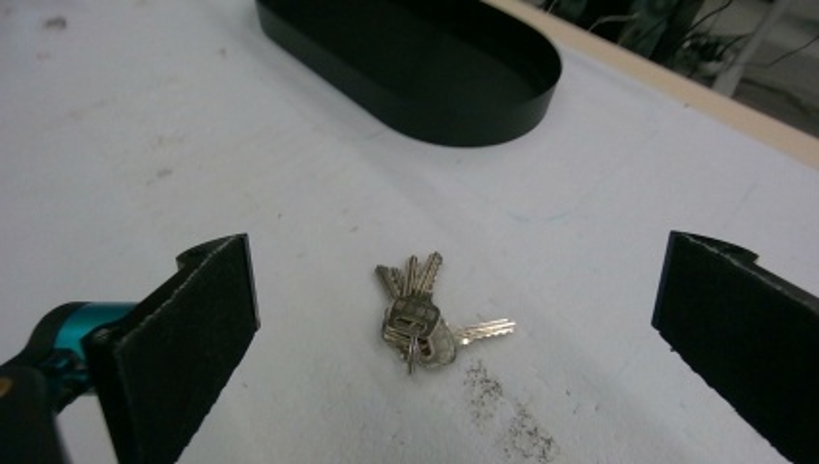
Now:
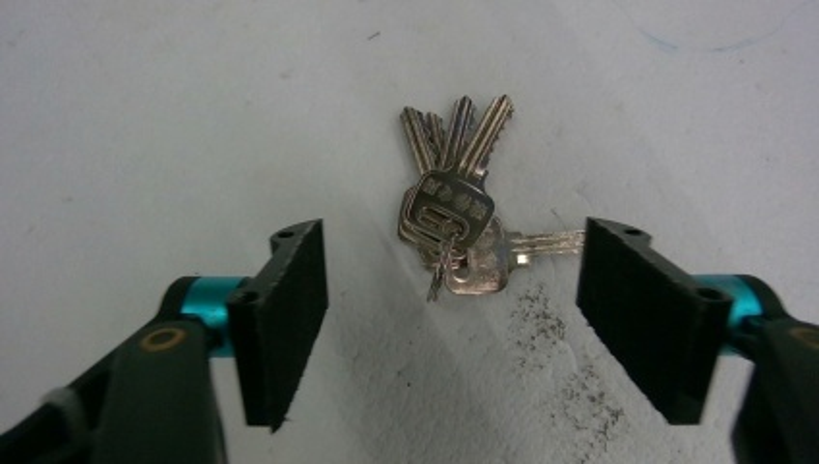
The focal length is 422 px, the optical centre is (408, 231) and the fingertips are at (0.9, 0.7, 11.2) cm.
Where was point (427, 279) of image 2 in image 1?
[404, 367]
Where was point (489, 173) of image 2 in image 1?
[434, 295]
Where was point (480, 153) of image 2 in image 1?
[427, 283]
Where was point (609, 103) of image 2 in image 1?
[498, 251]
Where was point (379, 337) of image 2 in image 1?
[377, 411]
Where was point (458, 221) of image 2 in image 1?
[419, 323]
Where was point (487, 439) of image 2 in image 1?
out of view
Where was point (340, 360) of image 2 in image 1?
[351, 432]
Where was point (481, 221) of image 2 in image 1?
[433, 320]
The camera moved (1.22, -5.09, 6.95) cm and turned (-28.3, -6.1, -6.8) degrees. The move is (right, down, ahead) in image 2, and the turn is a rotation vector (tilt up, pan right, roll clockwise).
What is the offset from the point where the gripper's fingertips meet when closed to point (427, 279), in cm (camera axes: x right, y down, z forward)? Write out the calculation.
Match in image 1: (404, 367)
Lens distortion: small
Without the rotation = (404, 367) rotated by (28.3, 6.1, 6.8) degrees = (446, 155)
Disparity in y = 155 - 279 = -124 px
Pixels from centre = 155 - 231 = -76 px
Depth = (focal length × move down - pixels from centre × move ahead) / disparity = (422 × (-5.09) - (-76) × 6.95) / (-124) = (-2147.98 - (-528.2)) / (-124) = -1619.78 / (-124) = 13.1 cm
Right of the camera = (x - centre x) × depth / focal length = (427 - 408) × 13.1 / 422 = 0.6 cm
Down from the camera = (y - centre y) × depth / focal length = (279 - 231) × 13.1 / 422 = 1.5 cm
Offset = (right, down, depth) - fingertips = (0.6, 1.5, 13.1) - (0.9, 0.7, 11.2) = (-0.3, 0.8, 1.9) cm
Between the fingers? no
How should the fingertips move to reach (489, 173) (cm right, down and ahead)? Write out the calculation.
Match in image 1: (434, 295)
Lens distortion: small
Without the rotation = (434, 295) rotated by (28.3, 6.1, 6.8) degrees = (488, 86)
Disparity in y = 86 - 173 = -87 px
Pixels from centre = 86 - 231 = -145 px
Depth = (focal length × move down - pixels from centre × move ahead) / disparity = (422 × (-5.09) - (-145) × 6.95) / (-87) = (-2147.98 - (-1007.75)) / (-87) = -1140.23 / (-87) = 13.1 cm
Right of the camera = (x - centre x) × depth / focal length = (489 - 408) × 13.1 / 422 = 2.5 cm
Down from the camera = (y - centre y) × depth / focal length = (173 - 231) × 13.1 / 422 = -1.8 cm
Offset = (right, down, depth) - fingertips = (2.5, -1.8, 13.1) - (0.9, 0.7, 11.2) = (1.6, -2.5, 1.9) cm
Between the fingers? no
